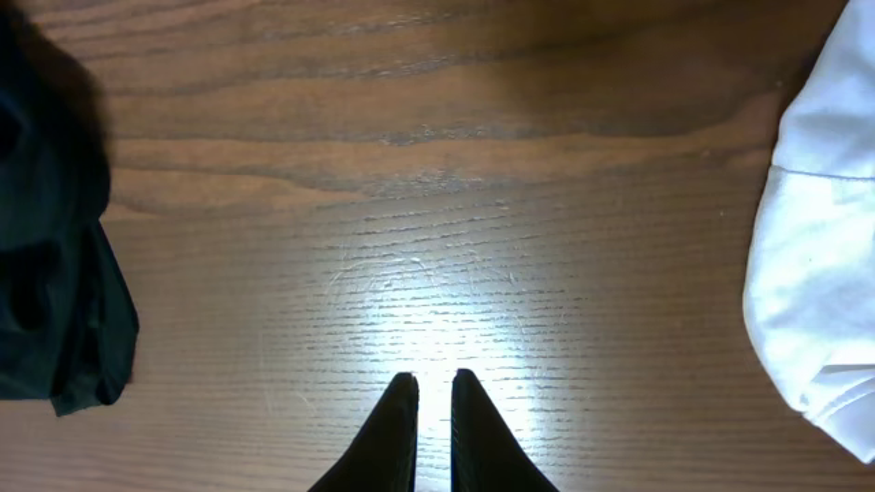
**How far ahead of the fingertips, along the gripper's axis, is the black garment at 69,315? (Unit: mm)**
About 113 mm along the axis.

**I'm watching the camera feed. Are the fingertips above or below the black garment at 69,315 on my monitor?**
In the frame, the fingertips are below the black garment at 69,315.

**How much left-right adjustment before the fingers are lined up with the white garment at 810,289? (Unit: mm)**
Something like 131 mm to the right.

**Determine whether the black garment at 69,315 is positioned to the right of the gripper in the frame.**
Nope.

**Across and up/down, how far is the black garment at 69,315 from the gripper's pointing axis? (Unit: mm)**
Shift 184 mm to the left and 53 mm down.

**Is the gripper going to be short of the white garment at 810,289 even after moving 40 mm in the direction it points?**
Yep.

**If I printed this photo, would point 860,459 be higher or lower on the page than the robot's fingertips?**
Point 860,459 is lower in the photo.

